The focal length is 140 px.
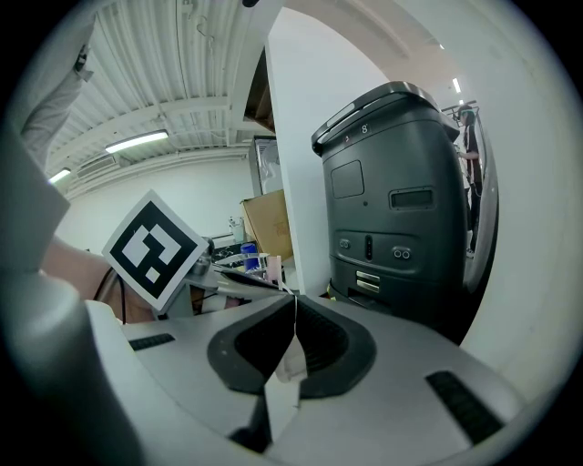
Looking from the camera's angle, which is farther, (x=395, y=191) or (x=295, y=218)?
(x=295, y=218)

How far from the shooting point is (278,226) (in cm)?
87.4

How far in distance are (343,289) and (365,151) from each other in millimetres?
573

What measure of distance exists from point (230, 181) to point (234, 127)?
1295mm

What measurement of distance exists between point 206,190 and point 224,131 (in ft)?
4.484

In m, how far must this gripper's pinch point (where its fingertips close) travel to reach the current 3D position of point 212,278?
0.067

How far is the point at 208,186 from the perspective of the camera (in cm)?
280.7

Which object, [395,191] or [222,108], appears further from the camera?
[222,108]

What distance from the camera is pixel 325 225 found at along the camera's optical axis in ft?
2.762

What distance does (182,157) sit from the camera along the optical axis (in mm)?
2264

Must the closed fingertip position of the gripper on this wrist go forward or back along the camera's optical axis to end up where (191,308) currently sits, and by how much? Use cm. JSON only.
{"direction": "back", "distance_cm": 2.5}

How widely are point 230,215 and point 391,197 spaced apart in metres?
3.269

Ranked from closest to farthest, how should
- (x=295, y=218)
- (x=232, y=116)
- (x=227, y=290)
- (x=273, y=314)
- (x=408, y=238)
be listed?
(x=273, y=314) < (x=227, y=290) < (x=408, y=238) < (x=295, y=218) < (x=232, y=116)

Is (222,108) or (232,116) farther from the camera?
(232,116)

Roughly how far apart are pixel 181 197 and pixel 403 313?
3.810 metres

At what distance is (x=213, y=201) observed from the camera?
9.468ft

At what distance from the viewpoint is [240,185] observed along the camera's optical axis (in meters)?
3.127

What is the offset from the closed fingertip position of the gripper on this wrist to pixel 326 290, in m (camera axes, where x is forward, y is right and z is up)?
(0.771, 0.218, -0.375)

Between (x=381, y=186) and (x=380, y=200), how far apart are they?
45mm

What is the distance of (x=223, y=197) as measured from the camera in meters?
2.974

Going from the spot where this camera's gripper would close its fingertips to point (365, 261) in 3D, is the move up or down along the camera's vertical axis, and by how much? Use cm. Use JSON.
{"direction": "down", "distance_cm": 6.9}

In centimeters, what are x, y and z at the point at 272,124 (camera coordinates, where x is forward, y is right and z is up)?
(203.2, -39.3, 179.4)

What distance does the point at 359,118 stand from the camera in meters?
0.362

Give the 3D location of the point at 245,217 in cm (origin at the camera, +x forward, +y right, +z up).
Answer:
(85.8, -32.4, 7.1)

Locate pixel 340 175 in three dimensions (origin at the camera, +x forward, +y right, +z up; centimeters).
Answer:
(50.3, 17.4, 20.6)

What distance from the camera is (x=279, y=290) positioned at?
0.527ft

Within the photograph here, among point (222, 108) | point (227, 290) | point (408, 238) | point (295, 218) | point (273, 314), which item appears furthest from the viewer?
point (222, 108)
